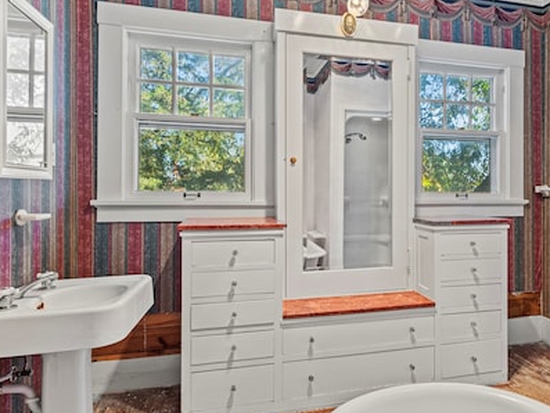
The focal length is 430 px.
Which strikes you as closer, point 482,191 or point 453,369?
point 453,369

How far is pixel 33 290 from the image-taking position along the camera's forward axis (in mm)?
2096

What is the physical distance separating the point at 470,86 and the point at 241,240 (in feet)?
6.97

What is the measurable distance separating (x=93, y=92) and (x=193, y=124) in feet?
1.92

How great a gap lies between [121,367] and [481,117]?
302 centimetres

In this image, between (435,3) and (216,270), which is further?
(435,3)

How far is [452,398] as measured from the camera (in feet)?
4.84

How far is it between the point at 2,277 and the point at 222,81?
5.36 ft

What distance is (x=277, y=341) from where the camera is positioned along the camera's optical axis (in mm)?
2387

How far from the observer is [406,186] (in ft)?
9.13

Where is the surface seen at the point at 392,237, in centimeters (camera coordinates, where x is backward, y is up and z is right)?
(-278, -21, 79)

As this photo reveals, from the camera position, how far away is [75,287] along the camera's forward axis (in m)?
2.16

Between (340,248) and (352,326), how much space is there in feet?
1.66

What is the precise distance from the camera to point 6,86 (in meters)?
1.78

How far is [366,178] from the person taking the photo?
272 centimetres

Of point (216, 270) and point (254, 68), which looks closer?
point (216, 270)

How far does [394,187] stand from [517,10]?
5.93 ft

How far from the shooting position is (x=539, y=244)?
3129mm

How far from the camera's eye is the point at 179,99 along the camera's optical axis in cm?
284

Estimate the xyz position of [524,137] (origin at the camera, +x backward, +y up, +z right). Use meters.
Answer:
(-3.09, 0.54, 1.96)

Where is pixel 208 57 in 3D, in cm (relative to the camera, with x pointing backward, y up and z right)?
(-286, 97, -42)
